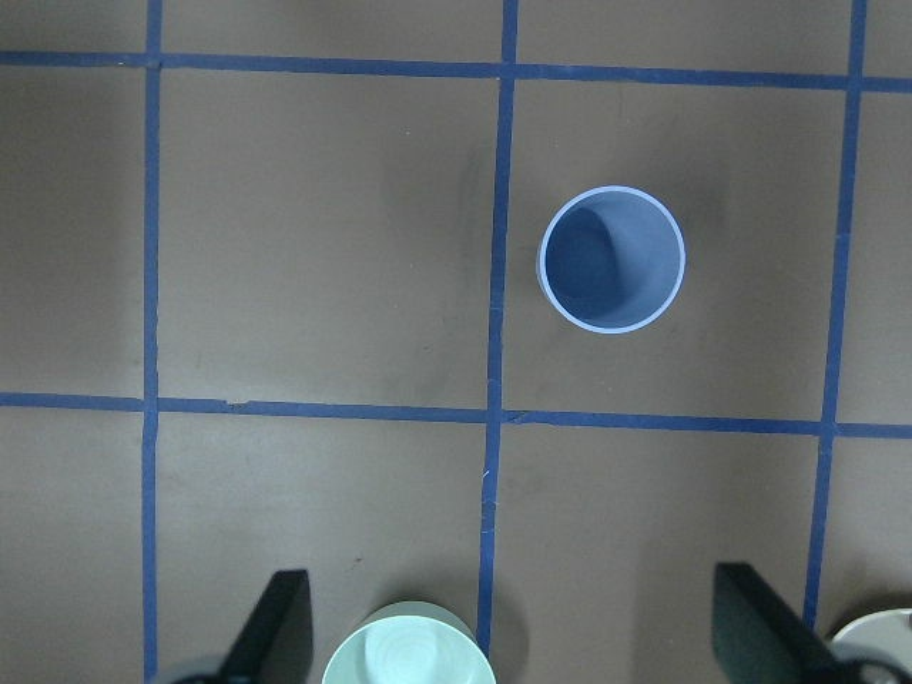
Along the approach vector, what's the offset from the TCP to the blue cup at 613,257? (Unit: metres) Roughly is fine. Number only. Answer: 0.30
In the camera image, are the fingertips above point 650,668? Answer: yes
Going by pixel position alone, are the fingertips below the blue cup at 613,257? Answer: yes
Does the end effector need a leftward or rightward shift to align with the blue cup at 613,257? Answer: right
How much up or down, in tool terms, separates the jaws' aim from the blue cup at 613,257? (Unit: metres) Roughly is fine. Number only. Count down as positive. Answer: -0.09
